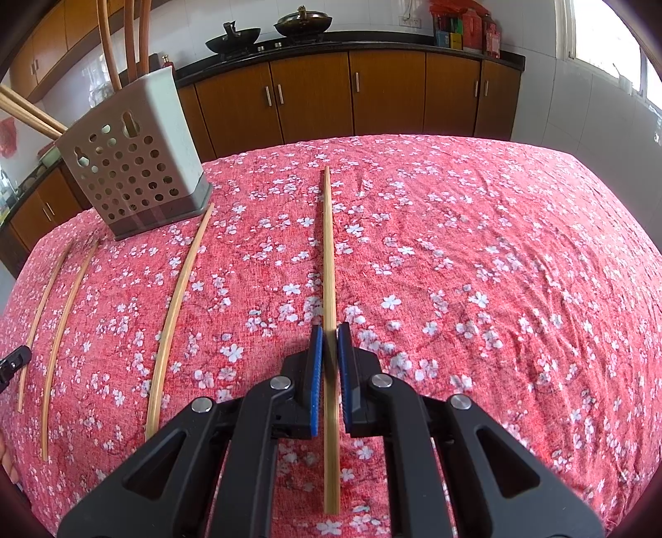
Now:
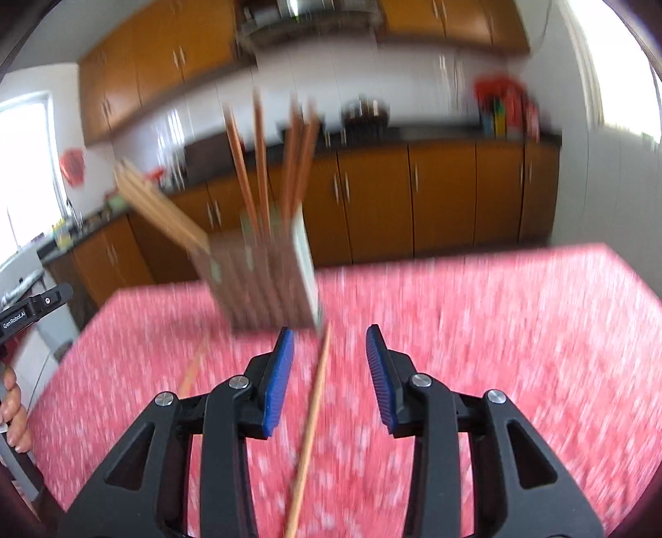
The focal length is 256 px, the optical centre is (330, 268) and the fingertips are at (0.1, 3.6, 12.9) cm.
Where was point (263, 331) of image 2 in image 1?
[146, 230]
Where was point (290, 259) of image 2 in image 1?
[145, 115]
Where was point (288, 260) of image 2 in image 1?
[144, 119]
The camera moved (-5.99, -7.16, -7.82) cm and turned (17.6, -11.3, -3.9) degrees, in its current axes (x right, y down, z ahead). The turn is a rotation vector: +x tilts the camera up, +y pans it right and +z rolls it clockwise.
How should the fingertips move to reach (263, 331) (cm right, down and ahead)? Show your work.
In image 1: (146, 230)
Lens distortion: too large to triangulate
Depth by eye ≈ 32.1 cm
Right of the camera ≈ -8.7 cm
Down from the camera ≈ 8.2 cm
From the fingertips = (right, down, depth) - fingertips = (-8.7, 8.2, 32.1) - (0.1, 3.6, 12.9) = (-8.8, 4.6, 19.2) cm
Between the fingers? no
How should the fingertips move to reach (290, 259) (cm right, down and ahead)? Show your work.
In image 1: (145, 115)
Lens distortion: too large to triangulate
Depth by eye ≈ 25.7 cm
Right of the camera = (x - centre x) * depth / focal length = (290 - 330) * 25.7 / 256 = -4.0 cm
Down from the camera = (y - centre y) * depth / focal length = (259 - 268) * 25.7 / 256 = -0.9 cm
From the fingertips = (right, down, depth) - fingertips = (-4.0, -0.9, 25.7) - (0.1, 3.6, 12.9) = (-4.1, -4.5, 12.8) cm
Between the fingers? no
